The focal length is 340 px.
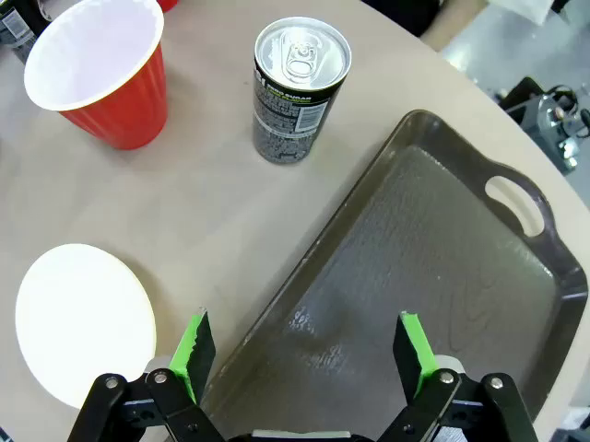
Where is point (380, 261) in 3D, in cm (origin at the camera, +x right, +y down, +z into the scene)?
(6.5, 2.2, 23.6)

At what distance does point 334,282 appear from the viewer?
23.3 centimetres

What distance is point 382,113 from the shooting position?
0.250 metres

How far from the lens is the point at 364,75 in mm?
256

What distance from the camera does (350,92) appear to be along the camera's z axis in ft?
0.824

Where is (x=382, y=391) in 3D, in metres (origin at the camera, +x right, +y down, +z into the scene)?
(0.068, 0.118, 0.222)

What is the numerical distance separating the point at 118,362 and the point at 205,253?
99 mm

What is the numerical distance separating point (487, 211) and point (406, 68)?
0.142 meters

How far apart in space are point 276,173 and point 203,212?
5.8cm

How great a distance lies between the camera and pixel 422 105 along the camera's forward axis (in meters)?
0.254

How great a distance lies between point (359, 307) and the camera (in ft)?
0.755

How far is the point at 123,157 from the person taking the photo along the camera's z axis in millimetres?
229

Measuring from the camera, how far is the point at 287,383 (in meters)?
0.224

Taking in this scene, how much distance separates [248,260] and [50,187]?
175 mm

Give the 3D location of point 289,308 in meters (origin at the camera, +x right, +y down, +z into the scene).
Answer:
(0.000, 0.052, 0.223)

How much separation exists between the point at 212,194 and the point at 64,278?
125 millimetres

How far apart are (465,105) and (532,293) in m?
0.177

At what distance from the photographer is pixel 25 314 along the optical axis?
0.192 metres
